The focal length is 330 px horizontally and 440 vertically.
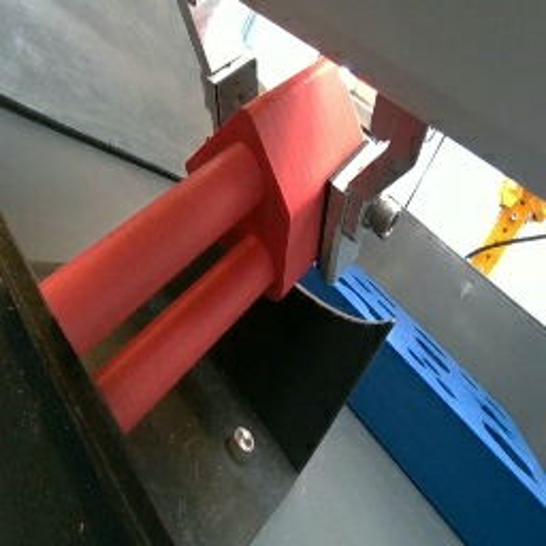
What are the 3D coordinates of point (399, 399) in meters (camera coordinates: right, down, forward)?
(0.097, 0.070, 0.242)

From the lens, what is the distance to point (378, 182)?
0.335 ft

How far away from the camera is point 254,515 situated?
122mm

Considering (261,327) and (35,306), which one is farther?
(261,327)

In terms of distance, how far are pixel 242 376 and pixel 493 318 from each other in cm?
47.4

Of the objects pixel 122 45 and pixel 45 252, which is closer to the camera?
pixel 45 252

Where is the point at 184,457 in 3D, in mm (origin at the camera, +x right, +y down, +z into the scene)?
(-30, 50, 120)

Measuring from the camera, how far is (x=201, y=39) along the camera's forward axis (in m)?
0.122

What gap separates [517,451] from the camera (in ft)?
0.893

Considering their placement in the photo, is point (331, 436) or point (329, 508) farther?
point (331, 436)

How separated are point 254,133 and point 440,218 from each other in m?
0.914

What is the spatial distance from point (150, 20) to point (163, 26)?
21 mm

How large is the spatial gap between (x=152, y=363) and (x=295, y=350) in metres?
0.074

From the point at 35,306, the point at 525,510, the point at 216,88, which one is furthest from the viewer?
the point at 525,510

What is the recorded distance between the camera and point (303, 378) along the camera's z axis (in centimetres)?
15.2

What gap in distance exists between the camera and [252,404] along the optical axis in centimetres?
16.3

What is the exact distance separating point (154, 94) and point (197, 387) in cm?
30.1

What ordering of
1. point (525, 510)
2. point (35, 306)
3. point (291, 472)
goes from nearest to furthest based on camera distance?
point (35, 306), point (291, 472), point (525, 510)

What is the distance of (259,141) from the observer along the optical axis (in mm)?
100

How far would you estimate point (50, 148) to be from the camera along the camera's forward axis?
9.53 inches

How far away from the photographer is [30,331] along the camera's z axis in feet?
0.261

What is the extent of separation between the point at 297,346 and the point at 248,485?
0.160 feet

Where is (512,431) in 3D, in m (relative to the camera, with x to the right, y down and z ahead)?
(0.244, 0.118, 0.326)
